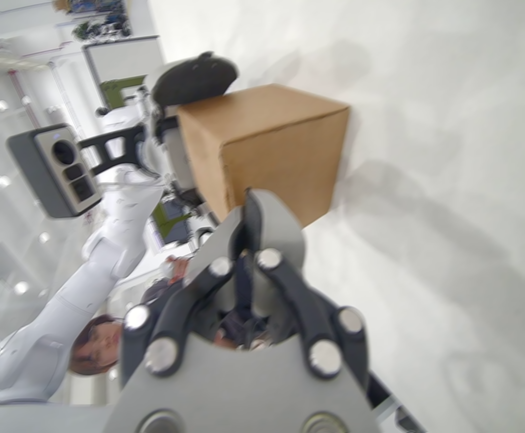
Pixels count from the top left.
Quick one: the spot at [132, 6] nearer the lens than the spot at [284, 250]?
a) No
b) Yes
a
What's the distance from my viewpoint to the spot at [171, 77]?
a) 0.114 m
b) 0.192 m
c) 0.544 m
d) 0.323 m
a
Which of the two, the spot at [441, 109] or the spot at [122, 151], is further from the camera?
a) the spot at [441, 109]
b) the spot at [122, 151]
b
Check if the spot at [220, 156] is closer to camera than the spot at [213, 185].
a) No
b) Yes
b
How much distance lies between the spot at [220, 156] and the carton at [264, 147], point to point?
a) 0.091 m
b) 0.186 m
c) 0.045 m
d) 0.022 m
d
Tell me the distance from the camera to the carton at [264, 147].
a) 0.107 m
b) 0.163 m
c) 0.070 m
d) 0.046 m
a
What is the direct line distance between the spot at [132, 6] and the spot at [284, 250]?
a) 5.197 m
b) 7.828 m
a
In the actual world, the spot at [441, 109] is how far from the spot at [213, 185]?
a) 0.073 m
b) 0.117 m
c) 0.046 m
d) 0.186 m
b
